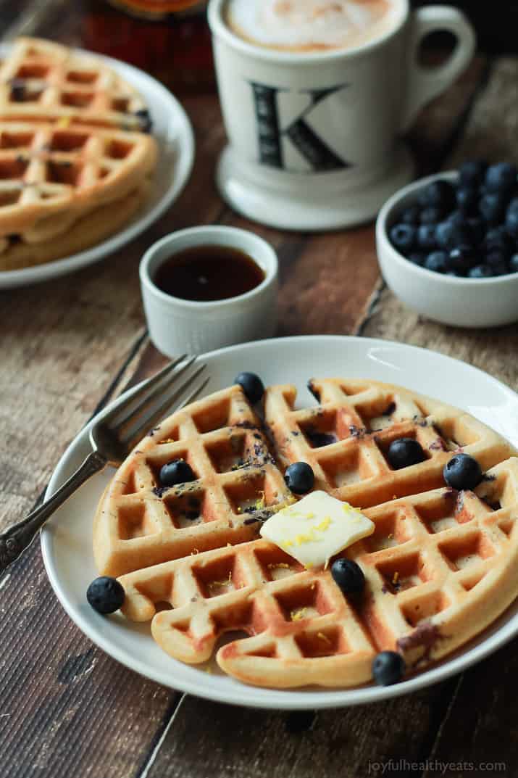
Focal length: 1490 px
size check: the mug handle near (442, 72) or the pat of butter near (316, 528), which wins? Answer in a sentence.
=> Of the mug handle near (442, 72) and the pat of butter near (316, 528), the bigger one in real life is the mug handle.
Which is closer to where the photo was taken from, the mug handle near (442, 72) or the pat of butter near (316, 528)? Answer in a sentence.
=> From the camera's viewpoint, the closer of the mug handle near (442, 72) and the pat of butter near (316, 528) is the pat of butter.
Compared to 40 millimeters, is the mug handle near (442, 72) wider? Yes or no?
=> no
